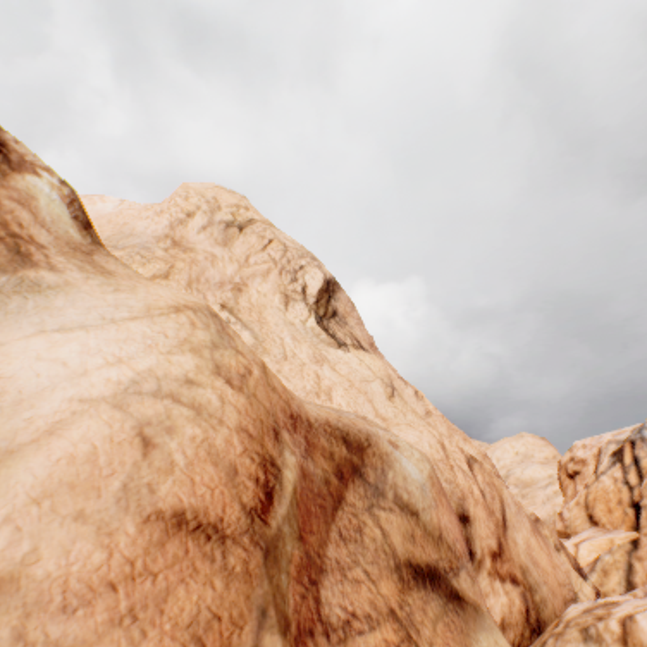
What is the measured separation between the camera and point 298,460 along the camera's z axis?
21.1ft

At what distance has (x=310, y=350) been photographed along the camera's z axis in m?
13.3

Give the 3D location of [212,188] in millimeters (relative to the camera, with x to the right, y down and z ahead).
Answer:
(-3356, -4187, 18159)

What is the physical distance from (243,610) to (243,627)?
13 centimetres

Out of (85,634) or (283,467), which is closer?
(85,634)

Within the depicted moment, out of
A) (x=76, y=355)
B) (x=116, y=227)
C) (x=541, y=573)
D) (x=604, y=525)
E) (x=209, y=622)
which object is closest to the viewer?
(x=209, y=622)

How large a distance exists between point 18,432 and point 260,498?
214 cm

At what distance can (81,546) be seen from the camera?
4505mm

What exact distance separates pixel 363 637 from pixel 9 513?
3537 mm

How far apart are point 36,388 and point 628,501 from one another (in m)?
35.6

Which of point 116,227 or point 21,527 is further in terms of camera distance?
point 116,227

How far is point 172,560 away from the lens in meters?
4.69

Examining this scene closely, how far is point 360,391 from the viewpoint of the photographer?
12.8 m

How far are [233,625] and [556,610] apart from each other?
916cm

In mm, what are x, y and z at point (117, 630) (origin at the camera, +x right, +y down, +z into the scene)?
(-1530, 2341, 4302)

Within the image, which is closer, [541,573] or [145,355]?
[145,355]

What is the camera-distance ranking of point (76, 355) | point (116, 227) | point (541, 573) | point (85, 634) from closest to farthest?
point (85, 634)
point (76, 355)
point (541, 573)
point (116, 227)

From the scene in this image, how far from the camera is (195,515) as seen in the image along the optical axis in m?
4.94

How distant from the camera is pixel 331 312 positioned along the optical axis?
1567cm

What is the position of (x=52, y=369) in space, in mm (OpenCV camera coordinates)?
(-2537, 457, 5623)

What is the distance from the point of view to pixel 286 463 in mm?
6112

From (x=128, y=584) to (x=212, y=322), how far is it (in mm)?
3134

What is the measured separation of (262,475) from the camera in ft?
18.3
